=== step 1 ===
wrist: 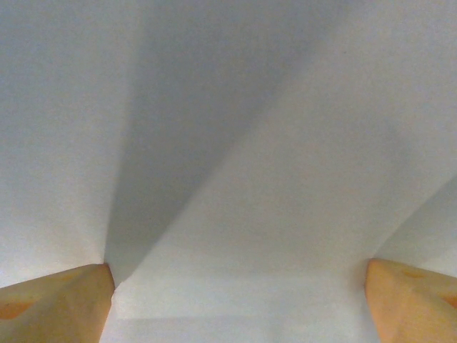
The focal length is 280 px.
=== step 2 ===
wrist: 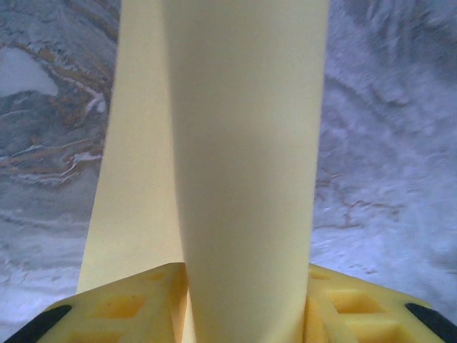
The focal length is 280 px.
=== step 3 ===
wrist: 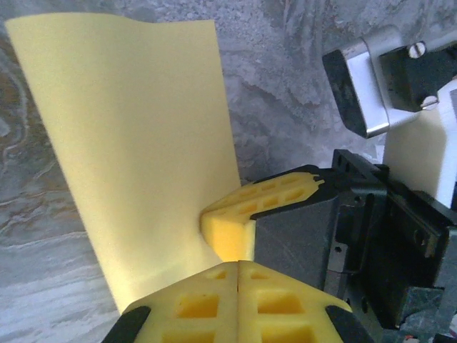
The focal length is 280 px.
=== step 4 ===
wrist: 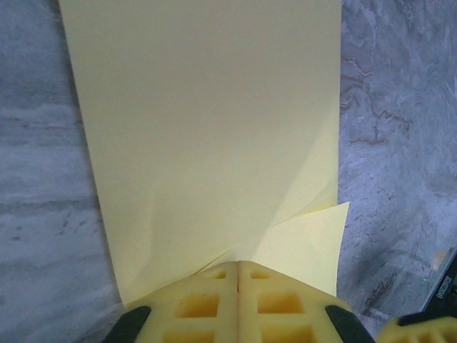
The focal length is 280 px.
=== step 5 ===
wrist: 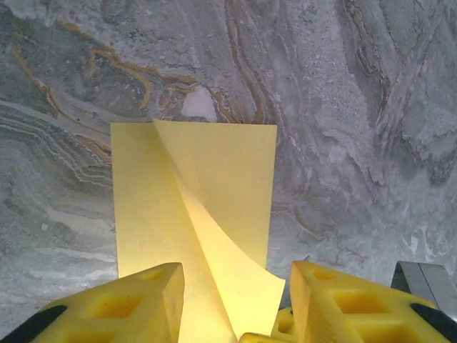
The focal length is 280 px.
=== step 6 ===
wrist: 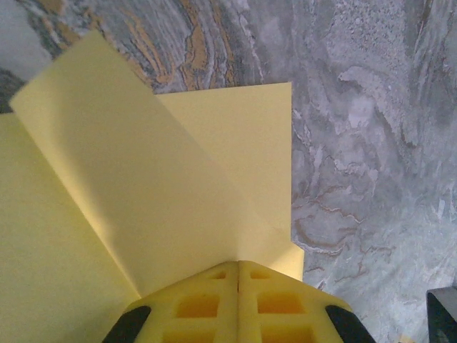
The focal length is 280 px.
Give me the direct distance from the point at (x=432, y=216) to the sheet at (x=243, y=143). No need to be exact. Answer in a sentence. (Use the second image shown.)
As the crow flies, the point at (x=432, y=216) to the sheet at (x=243, y=143) is 24 cm.
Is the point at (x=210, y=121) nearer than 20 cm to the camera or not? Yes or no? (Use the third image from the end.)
yes
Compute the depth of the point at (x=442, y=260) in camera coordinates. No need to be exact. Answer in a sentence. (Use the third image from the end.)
Relative to the camera, the point at (x=442, y=260) sits at a depth of 32 cm.
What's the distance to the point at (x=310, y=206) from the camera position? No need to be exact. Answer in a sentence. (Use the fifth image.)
The camera sees the point at (x=310, y=206) at a depth of 22 cm.
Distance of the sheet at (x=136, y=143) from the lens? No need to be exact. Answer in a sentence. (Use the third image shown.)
Relative to the camera, the sheet at (x=136, y=143) sits at a depth of 12 cm.
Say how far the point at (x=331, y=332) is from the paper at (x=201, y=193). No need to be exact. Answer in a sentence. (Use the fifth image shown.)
The straight-line distance between the point at (x=331, y=332) and the paper at (x=201, y=193) is 11 cm.
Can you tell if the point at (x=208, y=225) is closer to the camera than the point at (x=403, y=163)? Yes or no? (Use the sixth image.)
yes
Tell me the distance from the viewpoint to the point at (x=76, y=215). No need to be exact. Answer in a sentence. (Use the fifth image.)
The point at (x=76, y=215) lies at roughly 12 cm from the camera.
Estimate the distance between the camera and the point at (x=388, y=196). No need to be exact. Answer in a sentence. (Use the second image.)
From where the picture was taken, the point at (x=388, y=196) is about 21 cm away.
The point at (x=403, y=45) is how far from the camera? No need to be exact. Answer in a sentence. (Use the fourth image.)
Judging by eye, the point at (x=403, y=45) is 17 cm from the camera.
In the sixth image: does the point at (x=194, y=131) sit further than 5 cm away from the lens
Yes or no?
yes
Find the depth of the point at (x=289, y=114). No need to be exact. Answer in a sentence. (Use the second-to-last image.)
Measured from the camera, the point at (x=289, y=114) is 19 cm away.
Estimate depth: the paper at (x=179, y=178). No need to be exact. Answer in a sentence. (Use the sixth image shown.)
Judging by eye, the paper at (x=179, y=178) is 7 cm from the camera.
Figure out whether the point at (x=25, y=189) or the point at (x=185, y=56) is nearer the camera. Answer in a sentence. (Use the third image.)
Depth-wise, of the point at (x=185, y=56) and the point at (x=25, y=189), the nearer is the point at (x=25, y=189).
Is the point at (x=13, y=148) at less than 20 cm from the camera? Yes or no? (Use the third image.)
yes
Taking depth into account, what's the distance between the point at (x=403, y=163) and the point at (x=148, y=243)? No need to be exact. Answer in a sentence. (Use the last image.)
The distance of the point at (x=403, y=163) from the point at (x=148, y=243) is about 18 cm.
